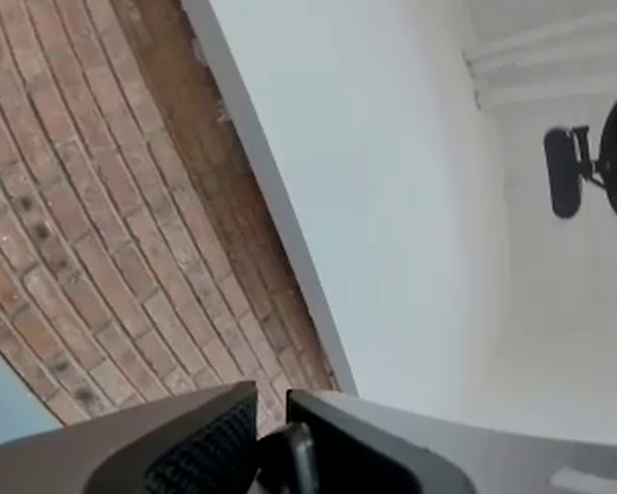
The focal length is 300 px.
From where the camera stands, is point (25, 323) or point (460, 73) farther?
point (460, 73)

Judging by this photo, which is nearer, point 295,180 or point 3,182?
point 3,182

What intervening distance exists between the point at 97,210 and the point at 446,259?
1.202 m

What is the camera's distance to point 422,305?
1.104m

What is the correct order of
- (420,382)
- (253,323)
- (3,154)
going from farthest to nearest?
(420,382)
(253,323)
(3,154)

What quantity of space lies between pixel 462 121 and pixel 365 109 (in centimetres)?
72.3

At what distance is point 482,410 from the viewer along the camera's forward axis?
184.7 cm

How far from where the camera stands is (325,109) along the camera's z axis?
696 mm

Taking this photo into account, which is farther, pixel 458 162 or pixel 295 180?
pixel 458 162

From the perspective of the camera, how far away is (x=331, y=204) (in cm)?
73.8

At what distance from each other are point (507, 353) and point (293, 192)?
215.7 cm

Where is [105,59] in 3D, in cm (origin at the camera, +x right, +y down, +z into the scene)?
(-39.9, -38.3, 47.4)

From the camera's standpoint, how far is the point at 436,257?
1.143m

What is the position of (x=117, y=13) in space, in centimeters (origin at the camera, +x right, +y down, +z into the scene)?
(-38.6, -49.7, 46.8)

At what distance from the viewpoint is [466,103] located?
4.214 ft

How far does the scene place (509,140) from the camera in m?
1.526

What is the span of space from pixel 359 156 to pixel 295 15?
1.263ft

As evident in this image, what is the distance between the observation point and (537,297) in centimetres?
185.9

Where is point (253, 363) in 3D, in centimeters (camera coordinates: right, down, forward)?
(-14.9, 32.7, 80.9)

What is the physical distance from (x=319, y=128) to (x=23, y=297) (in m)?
0.722

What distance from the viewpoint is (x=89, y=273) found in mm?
509

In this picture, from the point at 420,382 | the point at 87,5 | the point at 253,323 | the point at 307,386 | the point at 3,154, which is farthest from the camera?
the point at 420,382

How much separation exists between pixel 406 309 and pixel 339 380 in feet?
1.064
